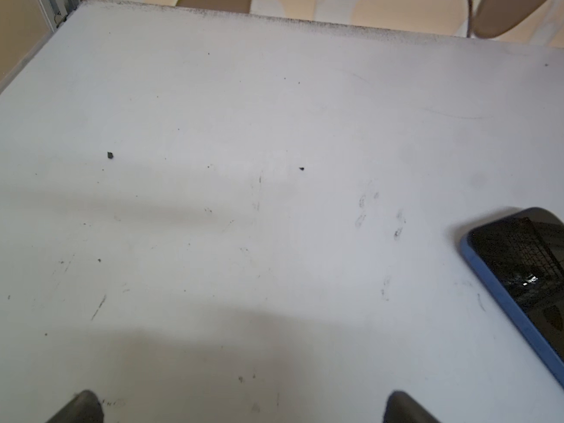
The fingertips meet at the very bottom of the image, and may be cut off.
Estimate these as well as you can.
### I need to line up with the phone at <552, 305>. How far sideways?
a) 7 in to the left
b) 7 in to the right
b) 7 in to the right

